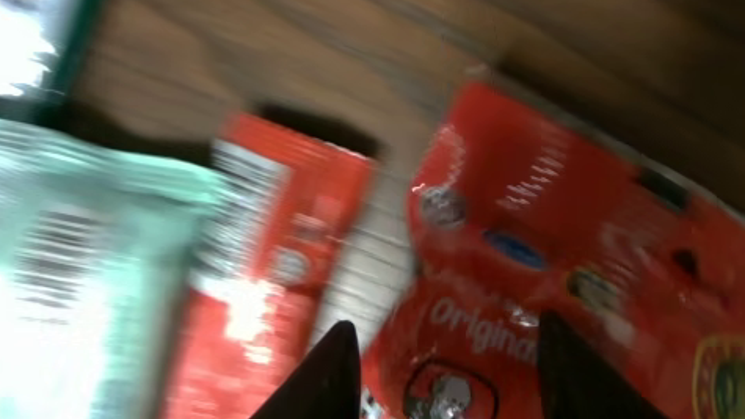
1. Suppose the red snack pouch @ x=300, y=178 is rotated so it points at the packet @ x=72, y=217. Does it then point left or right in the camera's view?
Left
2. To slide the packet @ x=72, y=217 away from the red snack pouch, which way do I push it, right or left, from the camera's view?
Left
